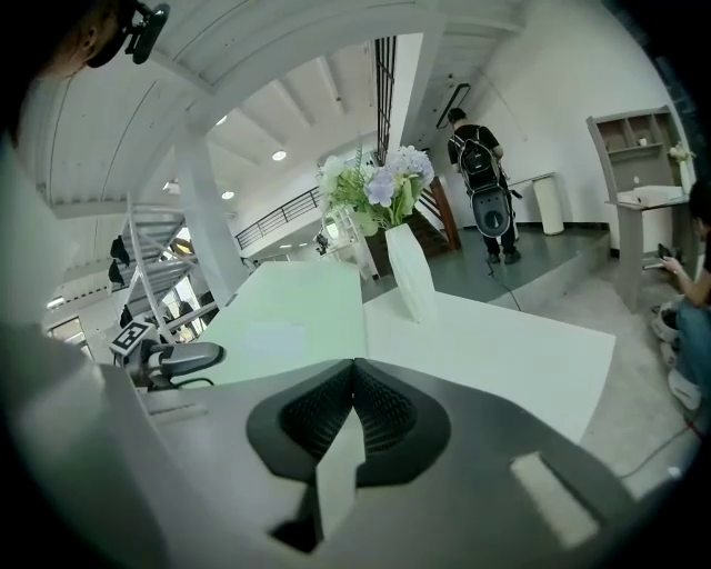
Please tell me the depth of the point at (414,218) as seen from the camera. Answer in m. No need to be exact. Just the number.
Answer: 3.4
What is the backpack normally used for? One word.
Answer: Carrying
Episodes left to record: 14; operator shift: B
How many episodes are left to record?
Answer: There are 14 episodes left to record.
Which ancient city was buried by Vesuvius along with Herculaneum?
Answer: Pompeii, in AD 79
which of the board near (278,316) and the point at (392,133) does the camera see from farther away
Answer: point at (392,133)
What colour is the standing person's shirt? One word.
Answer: Black
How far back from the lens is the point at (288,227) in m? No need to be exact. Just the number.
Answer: 6.3
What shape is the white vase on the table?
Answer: The vase is tall and slender, with a faceted surface.
